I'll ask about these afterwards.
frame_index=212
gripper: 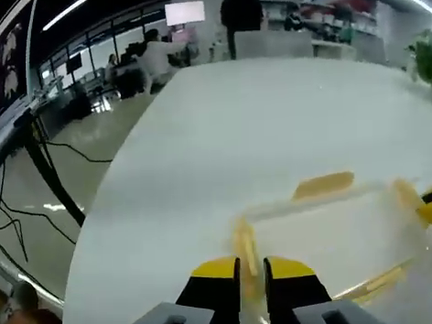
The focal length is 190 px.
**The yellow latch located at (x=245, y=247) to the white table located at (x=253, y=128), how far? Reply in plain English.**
Approximately 197 mm.

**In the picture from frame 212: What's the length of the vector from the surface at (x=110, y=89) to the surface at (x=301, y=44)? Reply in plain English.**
Estimated: 4231 mm.

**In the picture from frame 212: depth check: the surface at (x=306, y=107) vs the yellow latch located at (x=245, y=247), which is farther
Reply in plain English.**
The surface at (x=306, y=107) is further.

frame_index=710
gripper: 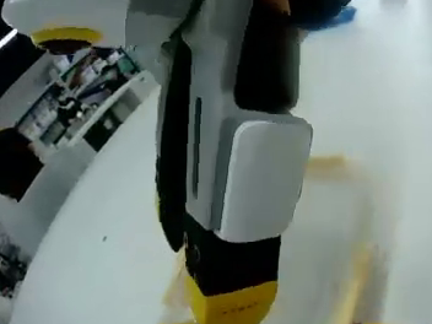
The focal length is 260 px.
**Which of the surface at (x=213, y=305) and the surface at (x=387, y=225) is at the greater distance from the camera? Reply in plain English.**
The surface at (x=387, y=225) is the farther one.

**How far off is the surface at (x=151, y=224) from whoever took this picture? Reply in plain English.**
The surface at (x=151, y=224) sits about 359 mm away.

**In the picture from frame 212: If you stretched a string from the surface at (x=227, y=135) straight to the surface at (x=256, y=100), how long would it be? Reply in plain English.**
150 mm

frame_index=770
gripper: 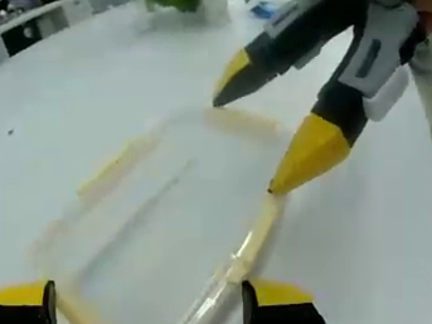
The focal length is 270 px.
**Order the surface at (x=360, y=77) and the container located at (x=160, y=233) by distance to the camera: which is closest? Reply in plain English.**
The surface at (x=360, y=77) is in front.

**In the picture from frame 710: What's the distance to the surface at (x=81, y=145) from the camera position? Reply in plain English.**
The surface at (x=81, y=145) sits about 2463 mm away.

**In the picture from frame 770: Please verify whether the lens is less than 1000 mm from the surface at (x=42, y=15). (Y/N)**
N.

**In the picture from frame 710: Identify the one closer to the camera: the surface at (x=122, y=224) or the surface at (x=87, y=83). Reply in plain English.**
That's the surface at (x=122, y=224).

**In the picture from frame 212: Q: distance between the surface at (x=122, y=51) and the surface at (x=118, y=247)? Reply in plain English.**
~5365 mm

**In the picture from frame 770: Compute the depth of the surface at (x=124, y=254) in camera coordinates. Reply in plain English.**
196 mm from the camera.

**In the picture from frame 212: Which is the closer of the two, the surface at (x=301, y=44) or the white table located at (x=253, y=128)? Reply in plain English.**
That would be the white table located at (x=253, y=128).

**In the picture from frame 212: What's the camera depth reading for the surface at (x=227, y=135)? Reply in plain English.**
It's roughly 294 mm from the lens.

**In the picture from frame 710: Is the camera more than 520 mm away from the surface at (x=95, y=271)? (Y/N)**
N.

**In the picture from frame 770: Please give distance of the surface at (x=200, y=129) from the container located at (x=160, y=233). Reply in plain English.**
About 142 mm, straight-line.

